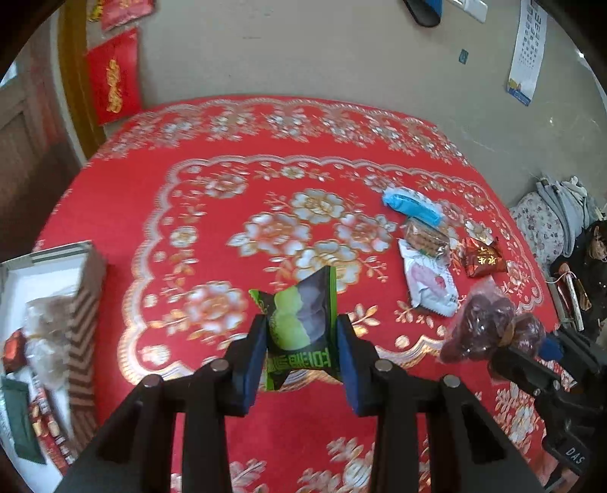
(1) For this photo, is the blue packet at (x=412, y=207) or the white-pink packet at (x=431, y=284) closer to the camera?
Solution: the white-pink packet
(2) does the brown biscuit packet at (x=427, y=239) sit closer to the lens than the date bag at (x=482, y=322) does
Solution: no
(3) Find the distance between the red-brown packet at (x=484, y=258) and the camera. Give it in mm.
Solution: approx. 217 mm
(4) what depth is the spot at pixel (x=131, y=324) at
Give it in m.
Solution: approx. 0.153 m
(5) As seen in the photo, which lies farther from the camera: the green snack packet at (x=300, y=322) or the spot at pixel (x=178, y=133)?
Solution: the spot at pixel (x=178, y=133)
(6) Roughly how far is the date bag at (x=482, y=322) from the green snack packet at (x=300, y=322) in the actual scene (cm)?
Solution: approx. 10.5 cm
